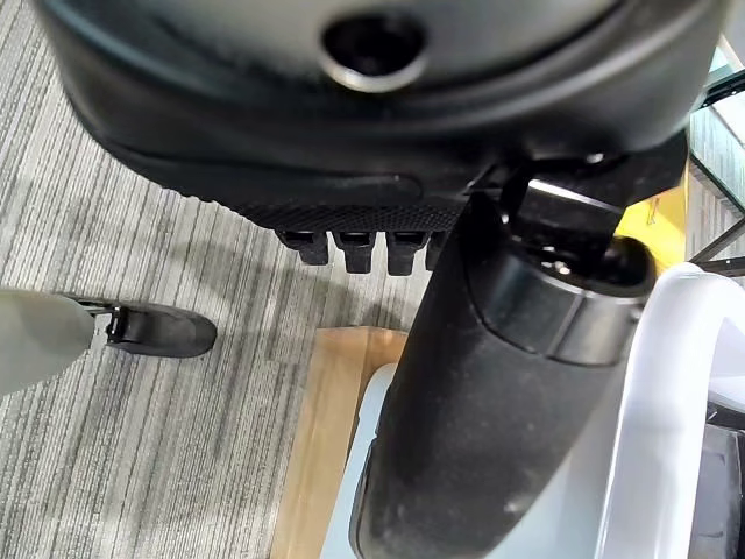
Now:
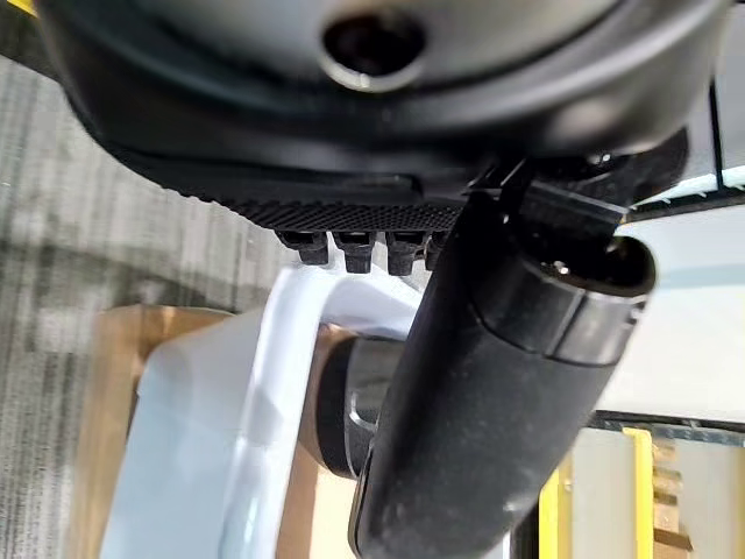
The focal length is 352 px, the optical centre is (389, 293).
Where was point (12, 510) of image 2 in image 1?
[237, 502]
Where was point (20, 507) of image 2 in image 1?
[243, 500]
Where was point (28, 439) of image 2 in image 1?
[257, 438]
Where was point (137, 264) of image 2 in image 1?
[351, 288]
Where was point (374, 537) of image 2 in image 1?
on the gripper
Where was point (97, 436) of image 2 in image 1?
[307, 444]
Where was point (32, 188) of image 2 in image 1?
hidden
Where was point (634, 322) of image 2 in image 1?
on the gripper
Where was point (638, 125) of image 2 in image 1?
on the gripper
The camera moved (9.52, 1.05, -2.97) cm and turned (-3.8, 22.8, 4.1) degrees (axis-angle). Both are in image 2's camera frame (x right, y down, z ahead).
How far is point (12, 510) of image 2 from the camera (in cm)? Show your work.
In image 1: (237, 502)
Lens distortion: too large to triangulate
Estimated depth ≈ 40.2 cm
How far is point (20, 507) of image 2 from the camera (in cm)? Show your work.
In image 1: (243, 500)
Lens distortion: too large to triangulate
Estimated depth ≈ 40.8 cm
